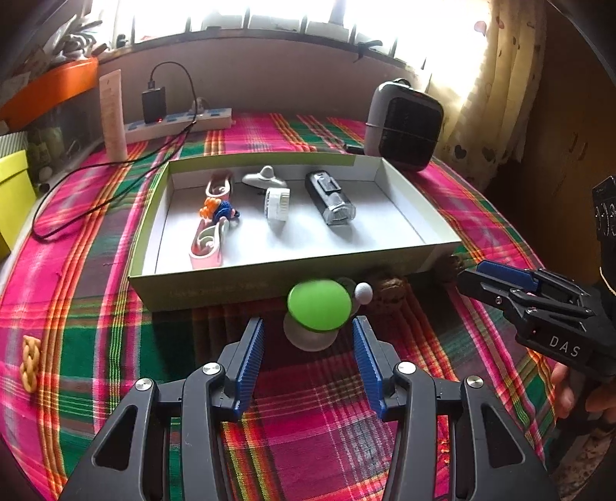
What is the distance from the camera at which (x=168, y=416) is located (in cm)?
6.0

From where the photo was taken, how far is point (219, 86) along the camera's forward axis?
0.41 metres

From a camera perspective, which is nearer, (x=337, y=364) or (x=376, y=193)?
(x=337, y=364)

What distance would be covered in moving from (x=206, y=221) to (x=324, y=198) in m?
0.10

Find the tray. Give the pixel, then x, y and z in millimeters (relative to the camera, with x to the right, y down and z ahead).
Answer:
[216, 287], at (-51, 15, 126)

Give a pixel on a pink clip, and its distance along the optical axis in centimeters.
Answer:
[208, 247], 14.7 centimeters

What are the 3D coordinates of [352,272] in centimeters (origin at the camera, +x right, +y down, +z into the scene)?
(2.9, 0.7, 15.2)

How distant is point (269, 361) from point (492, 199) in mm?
1084

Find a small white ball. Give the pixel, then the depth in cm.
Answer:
(363, 291), 12.8 cm

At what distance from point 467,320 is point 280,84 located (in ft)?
1.94

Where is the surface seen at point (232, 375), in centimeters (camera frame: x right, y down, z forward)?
(-2.6, 4.0, 7.4)

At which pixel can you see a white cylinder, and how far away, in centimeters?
(277,202), 18.2 centimeters

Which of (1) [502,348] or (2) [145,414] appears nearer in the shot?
(2) [145,414]

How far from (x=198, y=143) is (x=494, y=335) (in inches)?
17.23

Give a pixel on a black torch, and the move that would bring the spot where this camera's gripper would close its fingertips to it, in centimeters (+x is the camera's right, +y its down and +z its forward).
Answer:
[331,199], offset (2.1, -9.0, 7.2)

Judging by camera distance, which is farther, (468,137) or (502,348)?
(468,137)

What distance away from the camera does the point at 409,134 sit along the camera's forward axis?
0.28 m

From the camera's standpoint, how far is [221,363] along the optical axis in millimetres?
80

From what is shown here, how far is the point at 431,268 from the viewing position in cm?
18.5

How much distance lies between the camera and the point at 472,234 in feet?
0.83

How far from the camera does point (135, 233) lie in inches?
6.64

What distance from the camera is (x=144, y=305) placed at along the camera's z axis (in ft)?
0.42

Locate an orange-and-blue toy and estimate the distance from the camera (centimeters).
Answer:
[218, 210], 17.5 centimeters
